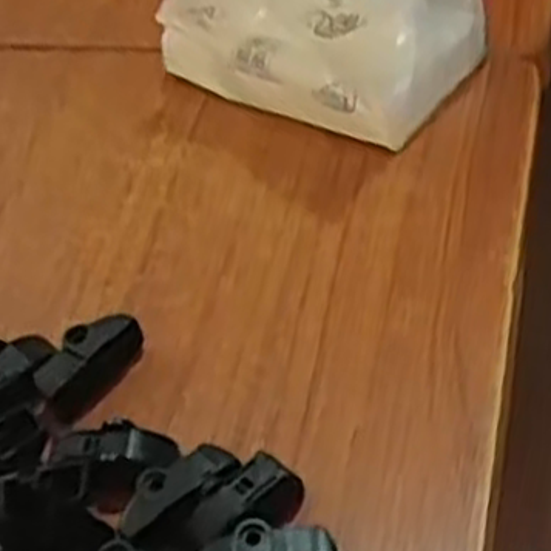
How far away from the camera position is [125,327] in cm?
43.4

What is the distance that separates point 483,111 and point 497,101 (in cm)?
1.0

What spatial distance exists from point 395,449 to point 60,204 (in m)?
0.203

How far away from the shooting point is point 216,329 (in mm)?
446

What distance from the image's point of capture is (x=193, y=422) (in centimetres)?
41.1

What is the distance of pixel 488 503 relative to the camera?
375mm

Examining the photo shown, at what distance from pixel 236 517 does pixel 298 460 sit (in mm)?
40

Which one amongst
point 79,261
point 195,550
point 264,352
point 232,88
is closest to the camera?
point 195,550

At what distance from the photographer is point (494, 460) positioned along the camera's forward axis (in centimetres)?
38.7

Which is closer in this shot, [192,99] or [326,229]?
[326,229]

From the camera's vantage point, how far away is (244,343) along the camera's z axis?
0.442 meters

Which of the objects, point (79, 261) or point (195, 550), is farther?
point (79, 261)

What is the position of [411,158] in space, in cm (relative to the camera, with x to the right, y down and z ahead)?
(5.9, -5.1, 49.6)

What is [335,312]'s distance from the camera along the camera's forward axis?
44.2 centimetres

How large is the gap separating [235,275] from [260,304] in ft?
0.063

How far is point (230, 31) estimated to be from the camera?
1.729 feet

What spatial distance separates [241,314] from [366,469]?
9.3 centimetres

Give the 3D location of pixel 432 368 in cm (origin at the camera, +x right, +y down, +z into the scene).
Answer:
(5.9, 3.4, 41.7)

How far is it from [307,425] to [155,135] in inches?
7.56

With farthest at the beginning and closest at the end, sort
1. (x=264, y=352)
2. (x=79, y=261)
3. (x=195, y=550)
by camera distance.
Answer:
1. (x=79, y=261)
2. (x=264, y=352)
3. (x=195, y=550)

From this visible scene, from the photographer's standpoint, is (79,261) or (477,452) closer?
(477,452)

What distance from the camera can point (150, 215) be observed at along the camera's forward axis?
0.499m

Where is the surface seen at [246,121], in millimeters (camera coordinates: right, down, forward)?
(-13, -71, 532)
